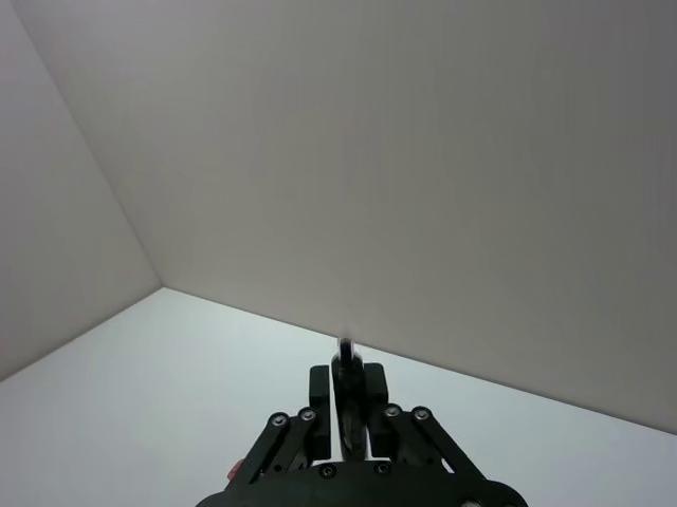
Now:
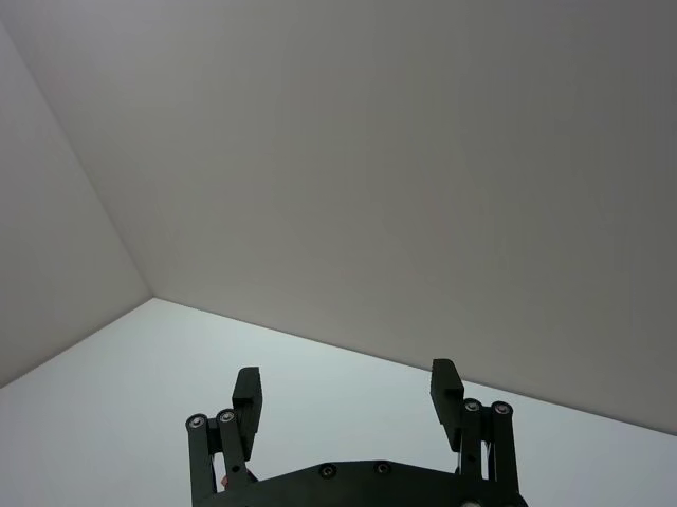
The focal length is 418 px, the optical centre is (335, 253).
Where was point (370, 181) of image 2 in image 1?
[380, 174]
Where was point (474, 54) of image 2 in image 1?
[488, 46]
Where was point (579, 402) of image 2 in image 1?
[588, 402]
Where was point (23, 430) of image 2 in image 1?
[36, 416]
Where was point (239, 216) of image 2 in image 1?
[248, 207]
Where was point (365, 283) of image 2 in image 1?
[373, 277]
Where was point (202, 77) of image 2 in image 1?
[212, 68]
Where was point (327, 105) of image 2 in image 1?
[337, 97]
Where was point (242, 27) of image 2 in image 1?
[252, 17]
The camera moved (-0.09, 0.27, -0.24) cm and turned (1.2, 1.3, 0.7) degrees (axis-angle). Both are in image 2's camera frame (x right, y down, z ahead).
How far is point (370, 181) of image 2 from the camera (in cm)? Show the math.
Same point in image 1: (380, 174)
Lens distortion: small
With the camera's turn undone = (380, 174) rotated by (-1.2, -1.3, -0.7) degrees = (369, 183)
Shift in y = 183 - 181 = 2 px, too small to triangulate
Depth by eye ≈ 38.8 cm
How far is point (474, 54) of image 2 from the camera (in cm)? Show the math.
Same point in image 1: (488, 46)
Lens distortion: small
With the camera's turn undone = (488, 46) rotated by (-1.2, -1.3, -0.7) degrees = (473, 57)
Shift in y = 57 - 54 = 3 px, too small to triangulate
Depth by eye ≈ 27.7 cm
